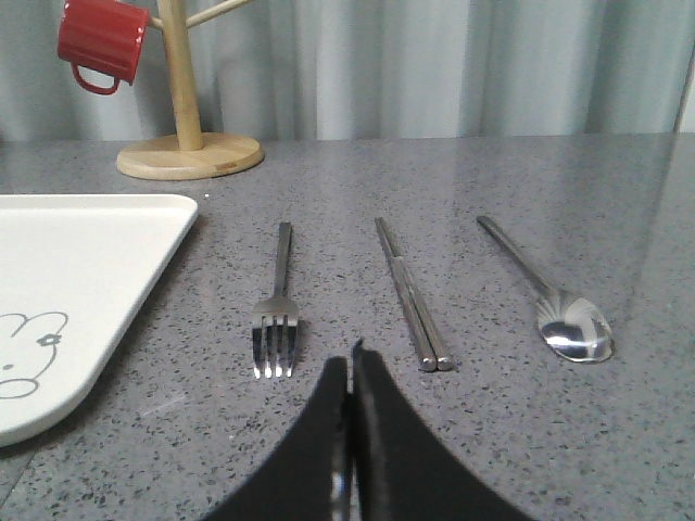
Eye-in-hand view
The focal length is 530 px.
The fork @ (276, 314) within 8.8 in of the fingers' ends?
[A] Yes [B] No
A
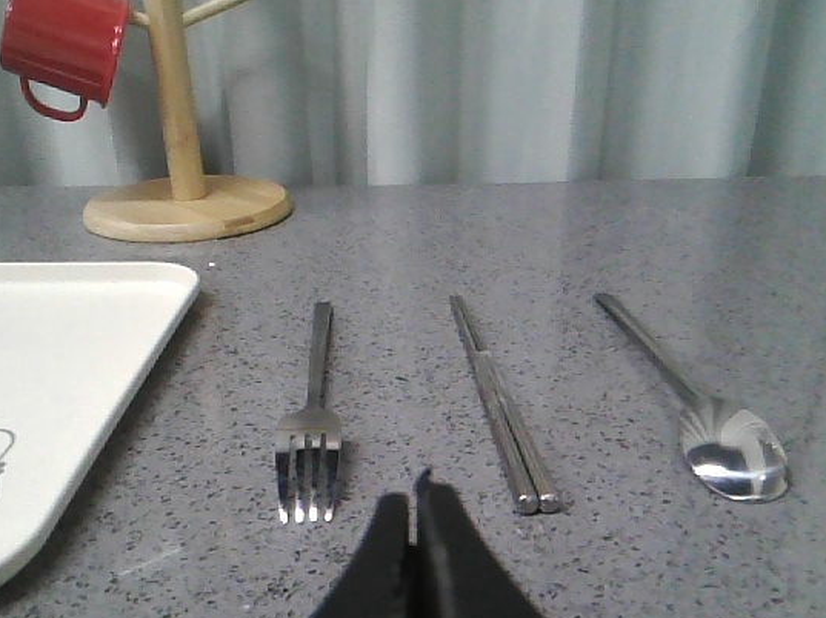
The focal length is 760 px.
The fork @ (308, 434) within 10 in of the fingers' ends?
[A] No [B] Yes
B
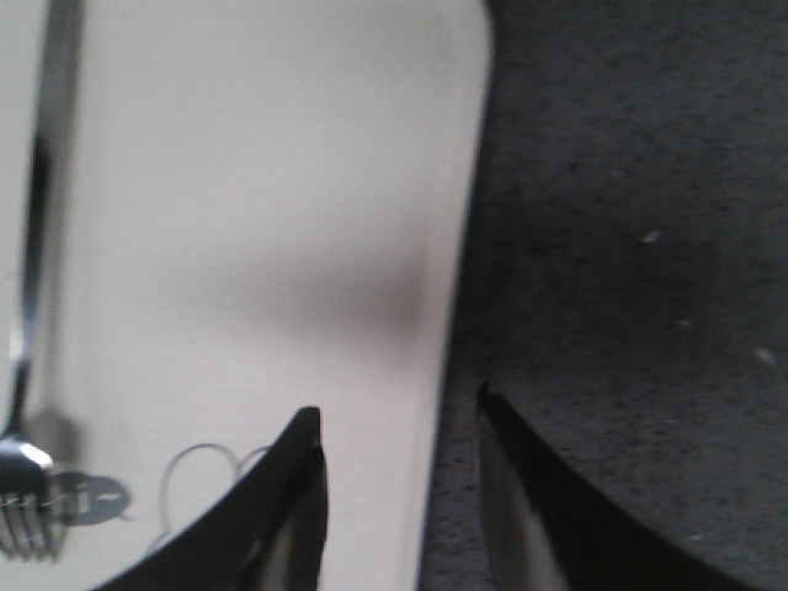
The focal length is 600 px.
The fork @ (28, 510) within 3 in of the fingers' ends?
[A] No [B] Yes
A
